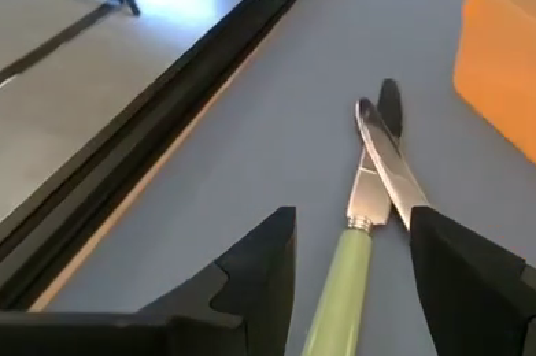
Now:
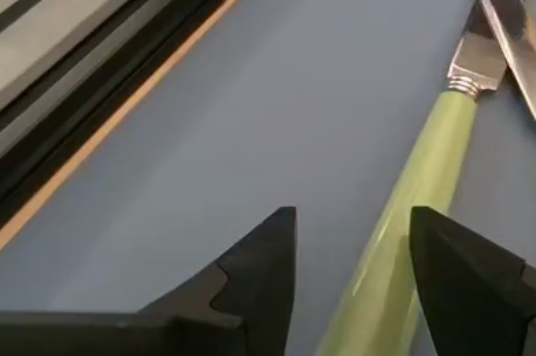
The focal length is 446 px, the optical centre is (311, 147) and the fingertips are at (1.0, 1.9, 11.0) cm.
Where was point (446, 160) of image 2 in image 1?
[352, 292]
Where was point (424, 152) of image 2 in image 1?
[335, 284]
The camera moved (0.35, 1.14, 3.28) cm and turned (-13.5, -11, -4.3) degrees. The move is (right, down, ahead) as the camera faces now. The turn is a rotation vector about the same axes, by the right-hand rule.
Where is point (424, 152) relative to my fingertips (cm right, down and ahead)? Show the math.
Same point in image 1: (335, 284)
Lens distortion: small
Corrected for the turn = (335, 284) rotated by (13.5, 11, 4.3) degrees = (414, 181)
Shift in y = 181 - 152 = 29 px
Pixels from centre = 181 - 147 = 34 px
Depth = (focal length * move down - pixels from centre * move ahead) / shift = (446 * 1.14 - 34 * 3.28) / 29 = (508.44 - 111.52) / 29 = 396.92 / 29 = 13.7 cm
Right of the camera = (x - centre x) * depth / focal length = (424 - 311) * 13.7 / 446 = 3.5 cm
Down from the camera = (y - centre y) * depth / focal length = (152 - 147) * 13.7 / 446 = 0.2 cm
Offset = (right, down, depth) - fingertips = (3.5, 0.2, 13.7) - (1.0, 1.9, 11.0) = (2.5, -1.7, 2.7) cm
Would closing now pinch that exact spot? no
